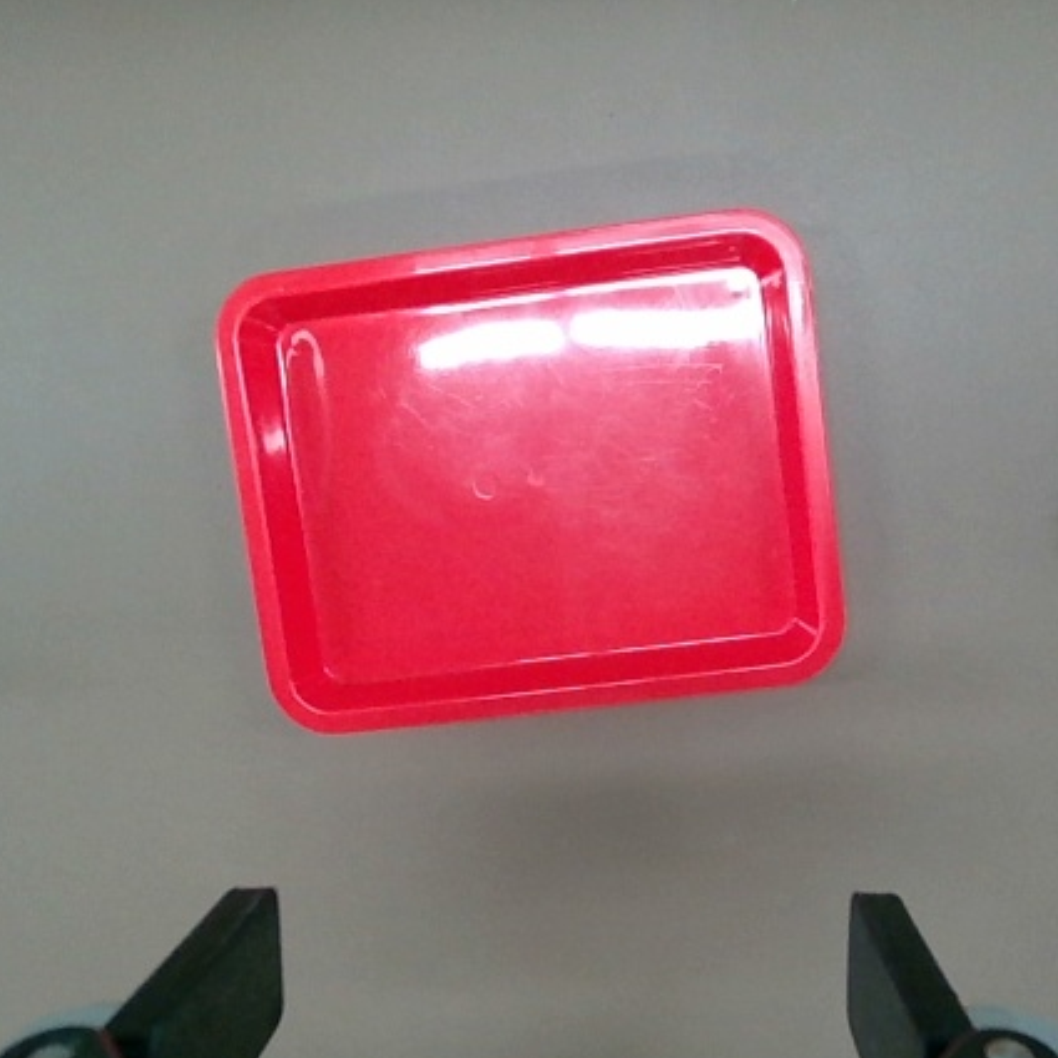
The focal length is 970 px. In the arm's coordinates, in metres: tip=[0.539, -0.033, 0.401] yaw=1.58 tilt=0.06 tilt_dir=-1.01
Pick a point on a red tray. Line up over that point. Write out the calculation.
Red tray: at (533, 464)
Spot straight below the gripper: (647, 570)
Offset right in the image ≈ -0.066 m
Offset up in the image ≈ 0.064 m
Image right, in the arm's axes = (cos(yaw), sin(yaw)) = (cos(1.58), sin(1.58)) = (-0.009, 1.000)
Image up, in the arm's axes = (-sin(yaw), cos(yaw)) = (-1.000, -0.009)
Move = offset right × image right + offset up × image up = -0.066 × (-0.009, 1.000) + 0.064 × (-1.000, -0.009) = (-0.063, -0.067) m
Goal = tip + move = (0.539, -0.033) + (-0.063, -0.067) = (0.476, -0.100) m
Distance to move = √((-0.063)² + (-0.067)²) = 0.092 m
Already lined up (within 0.02 m)? 0.092 ≥ 0.02, so no
